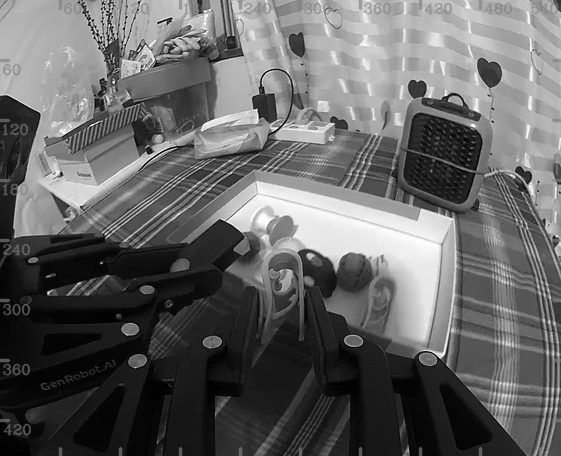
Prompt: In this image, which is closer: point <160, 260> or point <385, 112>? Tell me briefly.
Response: Between point <160, 260> and point <385, 112>, the lens is nearest to point <160, 260>.

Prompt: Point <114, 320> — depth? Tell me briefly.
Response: The z-distance from the camera to point <114, 320> is 8.1 centimetres.

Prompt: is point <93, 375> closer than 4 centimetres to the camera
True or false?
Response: false

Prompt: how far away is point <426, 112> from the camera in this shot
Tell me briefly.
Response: The estimated depth of point <426, 112> from the camera is 23.1 centimetres.

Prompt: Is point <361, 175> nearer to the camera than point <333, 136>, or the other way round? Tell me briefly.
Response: In the comparison between point <333, 136> and point <361, 175>, the closer to the camera is point <361, 175>.

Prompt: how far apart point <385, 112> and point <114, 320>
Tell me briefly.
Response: Measured in 3D, the distance from point <385, 112> to point <114, 320> is 56.6 centimetres.

